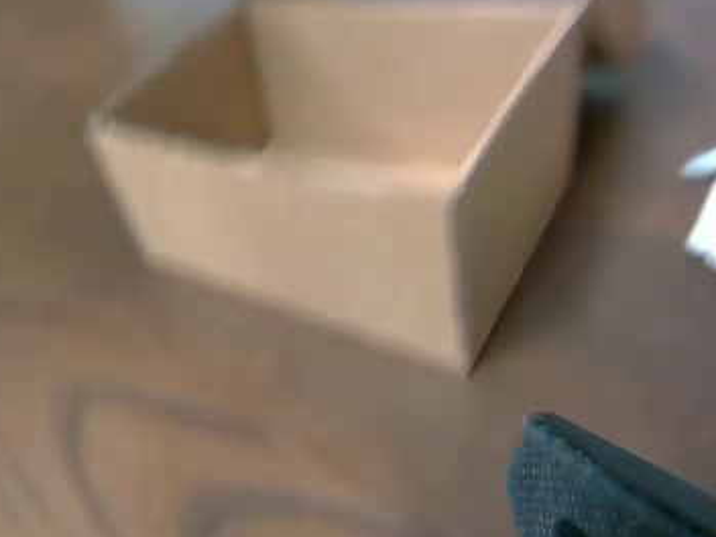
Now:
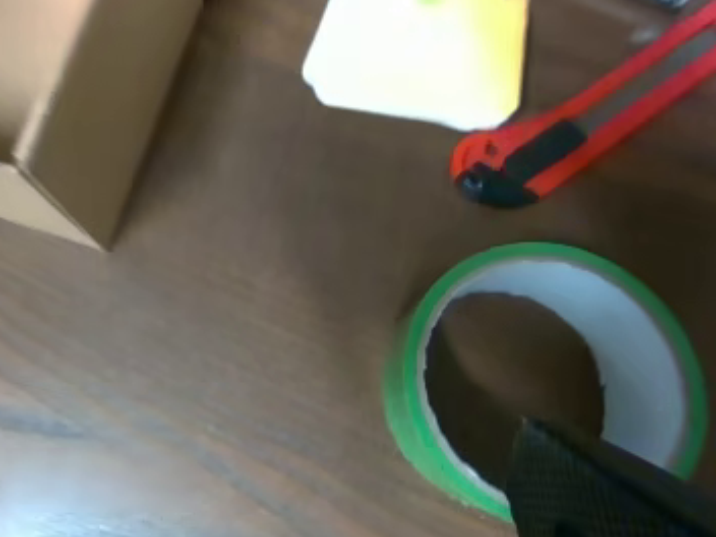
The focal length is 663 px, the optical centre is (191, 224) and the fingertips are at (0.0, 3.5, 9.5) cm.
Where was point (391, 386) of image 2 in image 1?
out of view
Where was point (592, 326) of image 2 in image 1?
out of view
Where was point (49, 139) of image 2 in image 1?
[476, 184]
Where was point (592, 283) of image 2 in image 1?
out of view
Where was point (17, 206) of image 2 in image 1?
[398, 295]
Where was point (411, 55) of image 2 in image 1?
out of view
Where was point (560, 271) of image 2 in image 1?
out of view
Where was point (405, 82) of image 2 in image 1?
out of view
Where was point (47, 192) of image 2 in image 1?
[456, 249]
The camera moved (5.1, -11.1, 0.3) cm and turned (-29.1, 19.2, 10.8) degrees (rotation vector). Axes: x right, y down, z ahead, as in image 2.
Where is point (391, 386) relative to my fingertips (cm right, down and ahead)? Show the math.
Same point in image 1: out of view, so can't triangulate
Estimated depth ≈ 24.2 cm
Right of the camera = (x − centre x) × depth / focal length = (391 − 191) × 24.2 / 663 = 7.3 cm
Down from the camera = (y − centre y) × depth / focal length = (386 − 224) × 24.2 / 663 = 5.9 cm
From the fingertips = (right, down, depth) − fingertips = (7.3, 5.9, 24.2) − (0.0, 3.5, 9.5) = (7.3, 2.4, 14.7) cm
Between the fingers? no
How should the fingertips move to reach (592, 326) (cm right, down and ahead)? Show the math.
Same point in image 1: out of view, so can't triangulate
Estimated depth ≈ 24.3 cm
Right of the camera ≈ 14.9 cm
Down from the camera ≈ 3.8 cm
From the fingertips = (right, down, depth) − fingertips = (14.9, 3.8, 24.3) − (0.0, 3.5, 9.5) = (14.9, 0.3, 14.8) cm
Between the fingers? no
